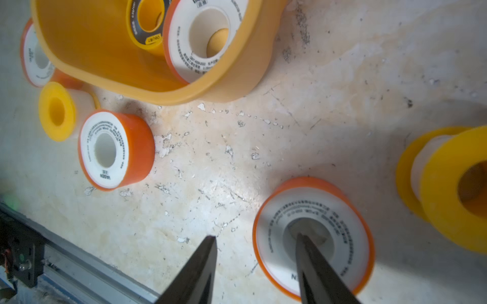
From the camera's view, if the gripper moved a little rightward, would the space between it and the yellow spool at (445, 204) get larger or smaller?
Smaller
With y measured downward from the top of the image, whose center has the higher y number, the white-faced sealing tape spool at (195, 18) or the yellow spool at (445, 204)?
The yellow spool
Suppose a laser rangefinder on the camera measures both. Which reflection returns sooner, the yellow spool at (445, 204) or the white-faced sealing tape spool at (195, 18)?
The yellow spool
